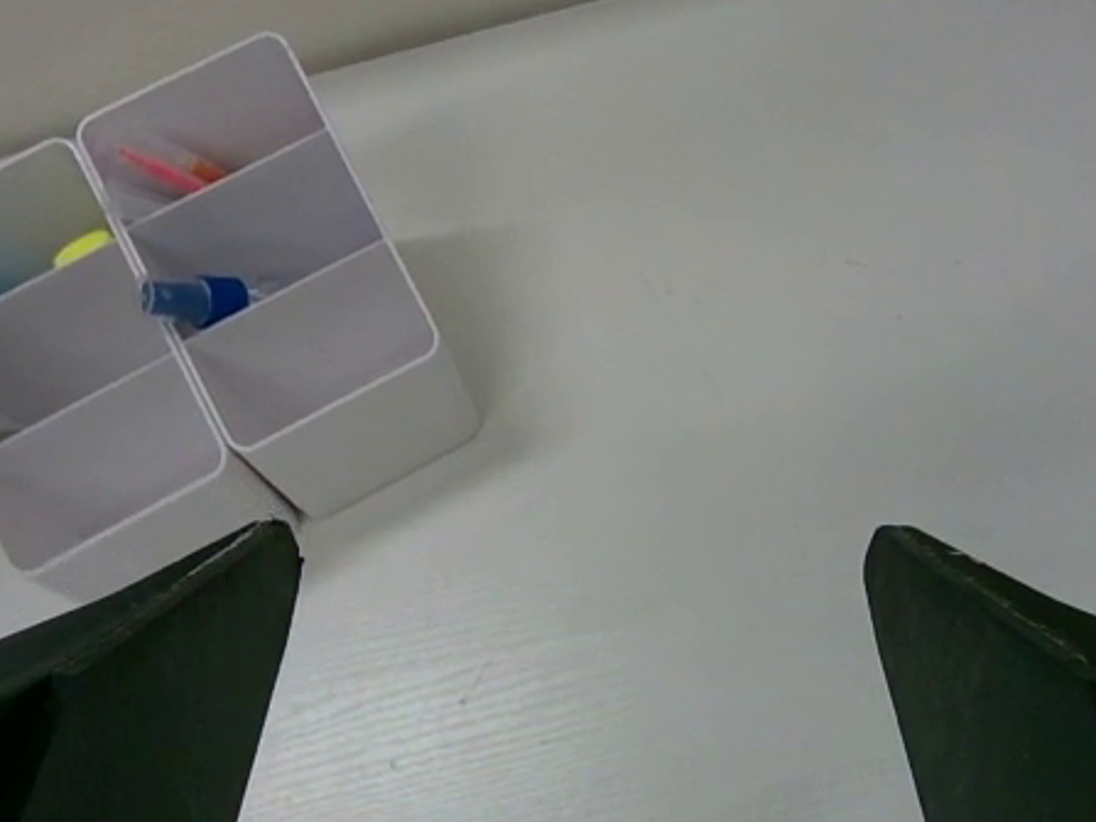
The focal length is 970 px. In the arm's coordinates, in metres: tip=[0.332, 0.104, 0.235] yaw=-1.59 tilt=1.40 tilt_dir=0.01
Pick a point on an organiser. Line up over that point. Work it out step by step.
Organiser: at (155, 437)
Going straight down, the gripper lands at: (699, 801)
Gap right in the image ≈ -0.217 m
Gap up in the image ≈ 0.141 m
Image right, in the arm's axes = (cos(yaw), sin(yaw)) = (cos(-1.59), sin(-1.59)) = (-0.019, -1.000)
Image up, in the arm's axes = (-sin(yaw), cos(yaw)) = (1.000, -0.019)
Move = gap right × image right + gap up × image up = -0.217 × (-0.019, -1.000) + 0.141 × (1.000, -0.019) = (0.145, 0.214) m
Target = tip + move = (0.332, 0.104) + (0.145, 0.214) = (0.477, 0.318) m
Distance to move = √(0.145² + 0.214²) = 0.258 m
Lined up to begin with (within 0.02 m)? 0.258 ≥ 0.02, so no
